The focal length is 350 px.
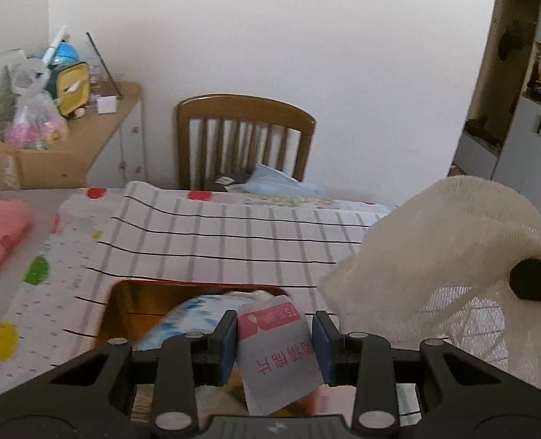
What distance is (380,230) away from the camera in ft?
0.574

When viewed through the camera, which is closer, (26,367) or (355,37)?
(26,367)

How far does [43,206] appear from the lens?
50.2 cm

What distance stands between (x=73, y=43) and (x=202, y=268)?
39.00 inches

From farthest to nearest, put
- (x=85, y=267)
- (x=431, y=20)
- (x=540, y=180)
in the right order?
(x=540, y=180) > (x=431, y=20) > (x=85, y=267)

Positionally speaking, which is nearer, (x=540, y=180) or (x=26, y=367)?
(x=26, y=367)

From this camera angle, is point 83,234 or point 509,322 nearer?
point 509,322

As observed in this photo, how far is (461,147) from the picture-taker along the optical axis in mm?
2834

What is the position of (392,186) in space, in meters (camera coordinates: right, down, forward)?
(0.519, -0.144, 1.417)

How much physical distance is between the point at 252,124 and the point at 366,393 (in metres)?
1.112

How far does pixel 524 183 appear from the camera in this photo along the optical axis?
2.089 meters

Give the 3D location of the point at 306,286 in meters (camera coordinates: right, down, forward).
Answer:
(0.046, 0.085, 0.437)

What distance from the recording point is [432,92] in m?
1.195

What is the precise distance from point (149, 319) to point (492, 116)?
3.264m

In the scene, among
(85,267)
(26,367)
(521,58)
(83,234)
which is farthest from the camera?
(521,58)

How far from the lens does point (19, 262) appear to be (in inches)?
15.33

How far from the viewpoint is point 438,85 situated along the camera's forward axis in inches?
46.36

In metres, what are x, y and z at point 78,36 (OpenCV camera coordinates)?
(-0.638, -0.615, 0.907)

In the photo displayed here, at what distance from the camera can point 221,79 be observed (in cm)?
108.8

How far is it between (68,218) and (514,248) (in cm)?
54.4

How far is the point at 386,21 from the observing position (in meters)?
1.022

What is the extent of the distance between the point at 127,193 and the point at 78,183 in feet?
0.492

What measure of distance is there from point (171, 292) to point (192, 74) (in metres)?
0.928
